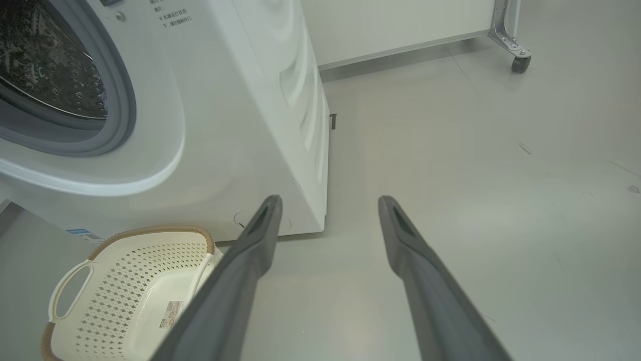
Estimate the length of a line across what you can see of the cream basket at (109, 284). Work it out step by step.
Physical size ≈ 19.1 cm
Opposite edges: (80, 263), (162, 321)
Size in pixels = √((162 − 80)² + (321 − 263)²) = 100 px
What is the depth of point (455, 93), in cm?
73.8
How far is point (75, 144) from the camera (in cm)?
36.6
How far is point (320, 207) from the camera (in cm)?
51.3
